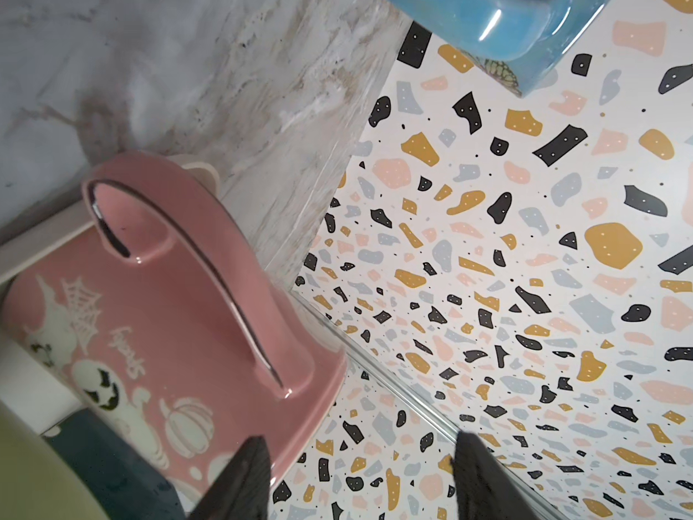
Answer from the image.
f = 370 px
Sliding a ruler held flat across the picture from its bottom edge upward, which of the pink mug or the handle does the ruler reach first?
the pink mug
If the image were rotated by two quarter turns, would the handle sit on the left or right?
right
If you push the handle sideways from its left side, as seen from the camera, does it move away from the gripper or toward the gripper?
toward the gripper
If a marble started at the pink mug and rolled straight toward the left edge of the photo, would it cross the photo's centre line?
no
